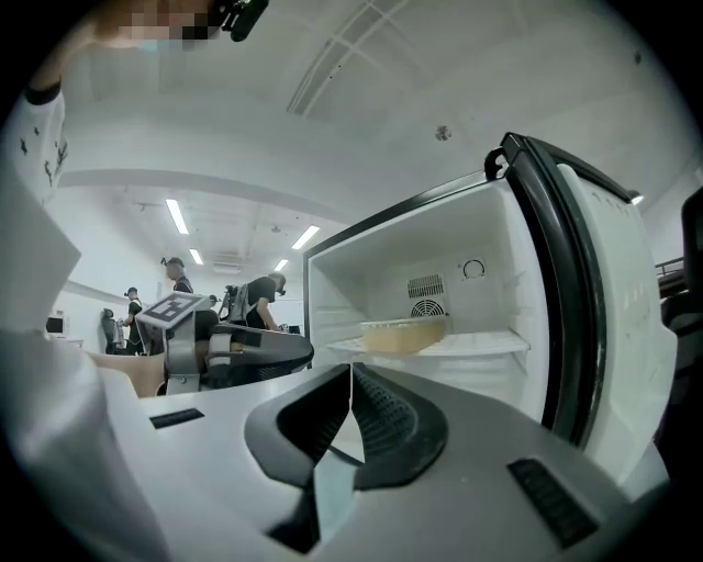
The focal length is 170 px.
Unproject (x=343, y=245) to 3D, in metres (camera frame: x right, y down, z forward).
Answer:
(-0.015, -0.066, 0.299)

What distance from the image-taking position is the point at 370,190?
1.913 metres

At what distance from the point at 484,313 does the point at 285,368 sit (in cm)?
37.4

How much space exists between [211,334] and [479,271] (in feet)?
1.473

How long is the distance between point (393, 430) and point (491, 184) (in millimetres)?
248

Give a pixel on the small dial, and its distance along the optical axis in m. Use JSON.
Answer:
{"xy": [472, 270], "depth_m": 0.315}

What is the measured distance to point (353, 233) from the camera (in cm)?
28.3

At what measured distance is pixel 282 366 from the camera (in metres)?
0.130

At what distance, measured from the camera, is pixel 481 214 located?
0.184 m

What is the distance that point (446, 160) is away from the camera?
79.93 inches

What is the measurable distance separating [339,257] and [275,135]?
1.875m

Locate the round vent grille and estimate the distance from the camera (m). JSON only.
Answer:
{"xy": [427, 310], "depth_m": 0.375}

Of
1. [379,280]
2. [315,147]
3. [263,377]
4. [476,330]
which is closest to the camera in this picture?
[263,377]

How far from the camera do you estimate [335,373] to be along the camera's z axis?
0.091 meters

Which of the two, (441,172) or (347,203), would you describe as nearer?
(347,203)

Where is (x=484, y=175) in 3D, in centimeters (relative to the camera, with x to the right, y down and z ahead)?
(16.1, -12.8, 14.8)

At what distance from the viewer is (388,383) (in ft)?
0.252

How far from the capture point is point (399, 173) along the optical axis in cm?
224.4

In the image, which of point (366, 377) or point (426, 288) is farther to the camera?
point (426, 288)
